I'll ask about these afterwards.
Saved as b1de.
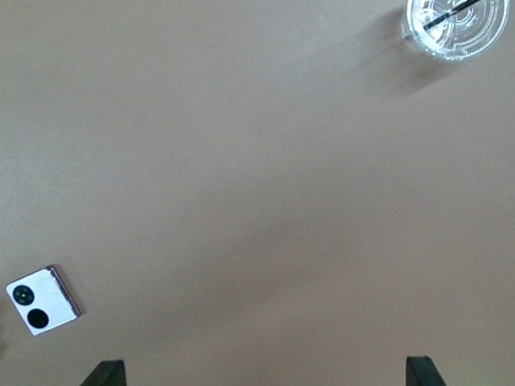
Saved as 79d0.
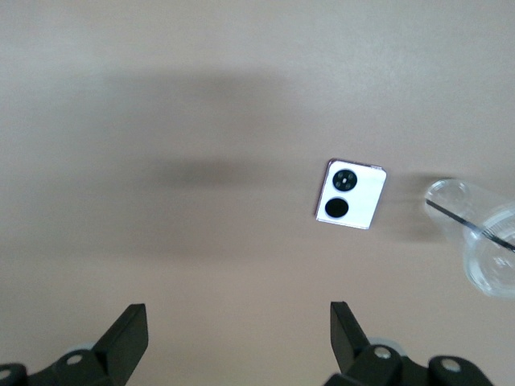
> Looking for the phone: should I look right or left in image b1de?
Left.
